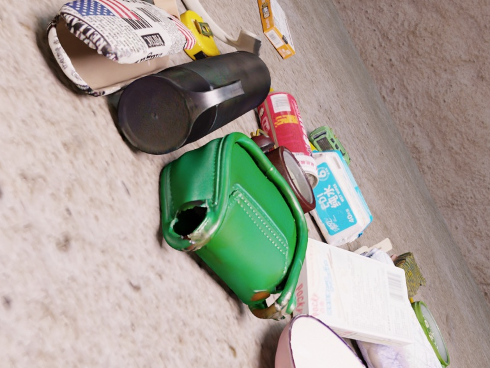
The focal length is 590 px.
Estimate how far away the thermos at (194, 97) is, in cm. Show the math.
Edges: (118, 129), (269, 73)
True size across the view ~ 14.8 cm
Size in pixels = sqrt((269 - 118)**2 + (129 - 73)**2) = 161 px
Distance = focal length * true size / size in pixels = 590 * 14.8 / 161 = 54.2 cm
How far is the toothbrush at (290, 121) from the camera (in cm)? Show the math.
Edges: (273, 91), (297, 158)
True size across the view ~ 11.0 cm
Size in pixels = sqrt((297 - 273)**2 + (158 - 91)**2) = 71 px
Distance = focal length * true size / size in pixels = 590 * 11.0 / 71 = 91.4 cm
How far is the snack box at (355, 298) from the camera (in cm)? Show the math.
Edges: (297, 281), (416, 319)
True size across the view ~ 13.1 cm
Size in pixels = sqrt((416 - 297)**2 + (319 - 281)**2) = 125 px
Distance = focal length * true size / size in pixels = 590 * 13.1 / 125 = 61.8 cm
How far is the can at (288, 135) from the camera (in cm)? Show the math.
Edges: (282, 91), (312, 187)
True size across the view ~ 12.7 cm
Size in pixels = sqrt((312 - 282)**2 + (187 - 91)**2) = 101 px
Distance = focal length * true size / size in pixels = 590 * 12.7 / 101 = 74.2 cm
